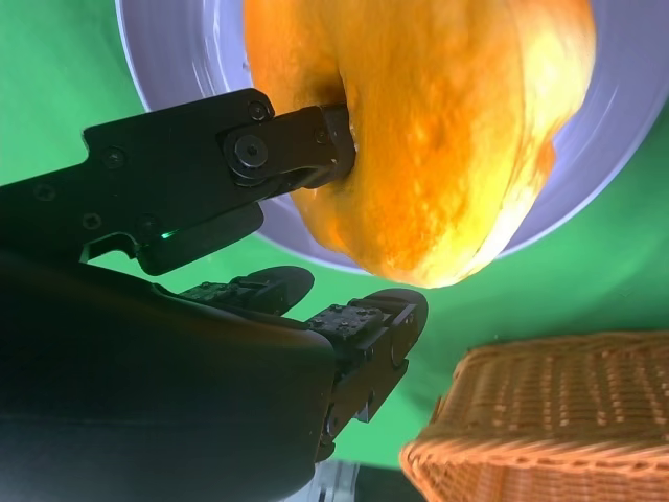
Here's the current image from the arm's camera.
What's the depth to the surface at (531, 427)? 0.204 metres
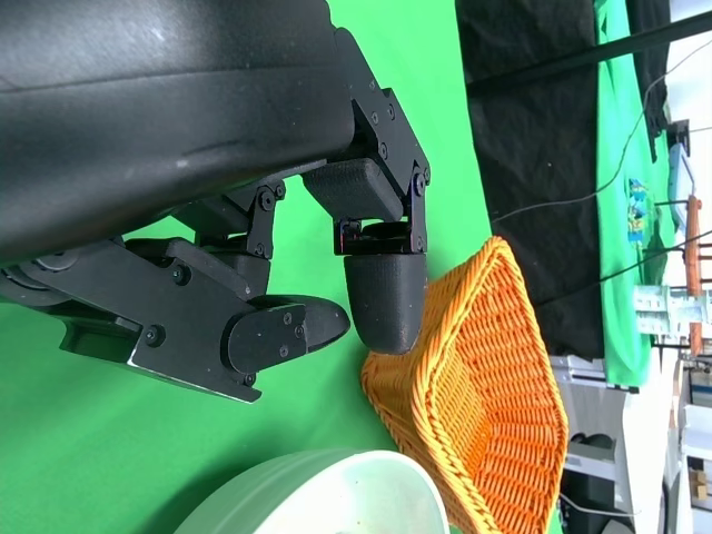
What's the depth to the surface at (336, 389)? 0.341 metres
